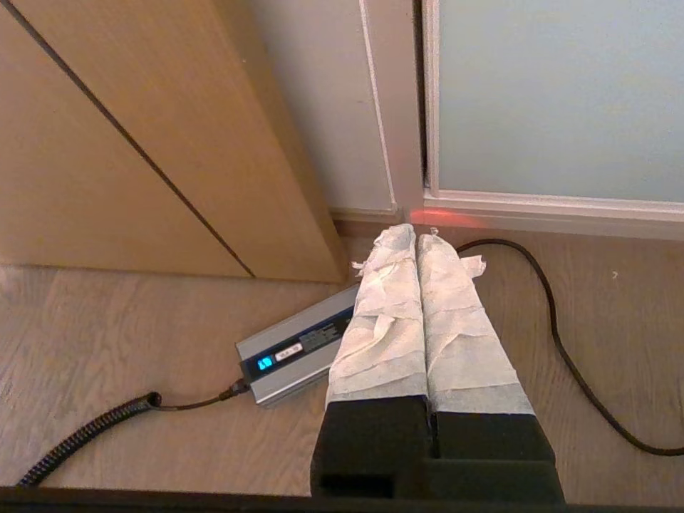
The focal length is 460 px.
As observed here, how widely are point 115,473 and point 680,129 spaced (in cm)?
95.5

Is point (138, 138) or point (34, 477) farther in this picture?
point (34, 477)

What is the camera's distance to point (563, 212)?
2.479 feet

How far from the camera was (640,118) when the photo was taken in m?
0.559

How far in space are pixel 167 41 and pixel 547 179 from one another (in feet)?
1.841

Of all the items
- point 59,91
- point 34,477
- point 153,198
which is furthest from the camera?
point 34,477

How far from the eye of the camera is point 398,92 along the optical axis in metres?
0.562

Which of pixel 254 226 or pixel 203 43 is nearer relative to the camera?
pixel 203 43

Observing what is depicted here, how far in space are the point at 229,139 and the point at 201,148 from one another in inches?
1.56

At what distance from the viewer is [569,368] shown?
0.699 meters

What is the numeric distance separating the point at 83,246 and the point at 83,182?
245mm

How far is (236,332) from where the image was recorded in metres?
0.824

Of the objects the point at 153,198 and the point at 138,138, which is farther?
the point at 153,198

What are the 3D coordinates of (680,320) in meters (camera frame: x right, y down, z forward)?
(0.533, 0.102, 0.704)

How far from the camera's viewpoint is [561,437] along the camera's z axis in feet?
2.168

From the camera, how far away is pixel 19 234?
0.787m

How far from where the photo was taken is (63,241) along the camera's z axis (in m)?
0.795

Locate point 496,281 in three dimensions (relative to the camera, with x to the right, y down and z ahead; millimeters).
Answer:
(263, 43, 781)

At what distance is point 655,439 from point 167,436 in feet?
2.444

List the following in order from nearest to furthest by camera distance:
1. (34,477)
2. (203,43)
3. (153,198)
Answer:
(203,43)
(153,198)
(34,477)

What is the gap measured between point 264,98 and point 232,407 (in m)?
0.530

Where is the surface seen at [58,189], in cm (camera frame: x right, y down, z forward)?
(-36.8, -8.7, 62.3)

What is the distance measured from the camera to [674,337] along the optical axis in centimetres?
69.5
